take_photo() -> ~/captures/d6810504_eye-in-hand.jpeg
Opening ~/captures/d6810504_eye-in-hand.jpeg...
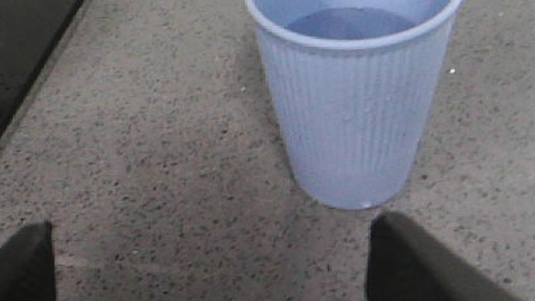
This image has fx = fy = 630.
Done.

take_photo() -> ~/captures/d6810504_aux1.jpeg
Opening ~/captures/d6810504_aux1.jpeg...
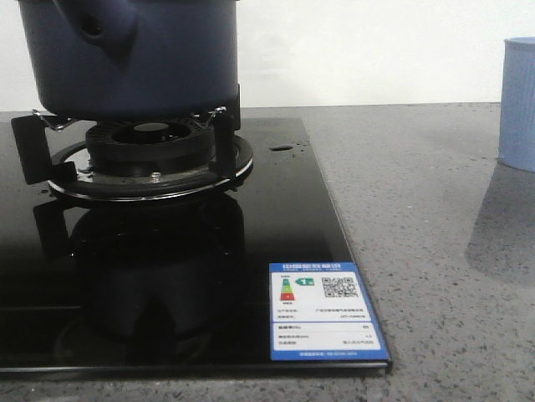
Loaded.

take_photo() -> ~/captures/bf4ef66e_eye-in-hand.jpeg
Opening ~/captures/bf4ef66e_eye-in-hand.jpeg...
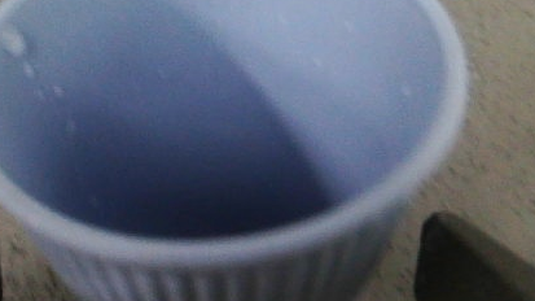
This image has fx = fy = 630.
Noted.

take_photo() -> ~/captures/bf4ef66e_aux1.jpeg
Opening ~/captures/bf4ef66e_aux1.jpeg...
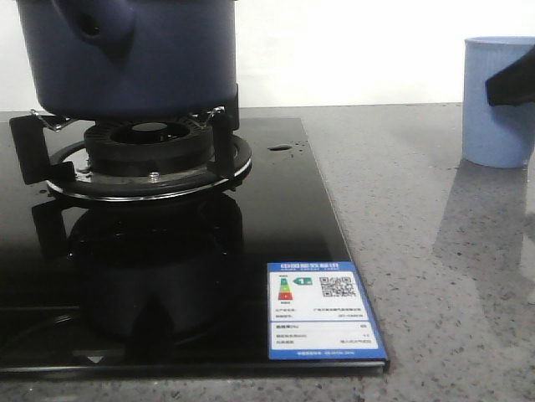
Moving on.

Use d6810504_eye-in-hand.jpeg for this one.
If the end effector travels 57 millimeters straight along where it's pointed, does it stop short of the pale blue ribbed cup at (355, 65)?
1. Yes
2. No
1. Yes
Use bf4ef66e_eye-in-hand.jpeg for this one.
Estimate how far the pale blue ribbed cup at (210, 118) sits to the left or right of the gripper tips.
Left: 1 millimeter
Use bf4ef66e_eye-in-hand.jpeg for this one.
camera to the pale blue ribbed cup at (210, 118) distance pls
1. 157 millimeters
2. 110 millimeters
1. 157 millimeters
